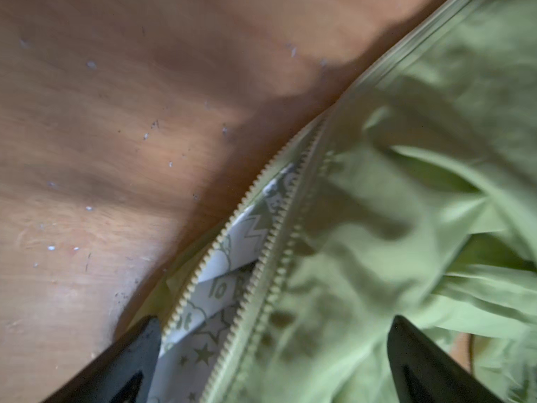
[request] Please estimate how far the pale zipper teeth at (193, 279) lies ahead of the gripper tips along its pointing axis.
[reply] around 1.2 inches
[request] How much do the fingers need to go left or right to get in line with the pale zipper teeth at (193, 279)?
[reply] 1.5 inches left
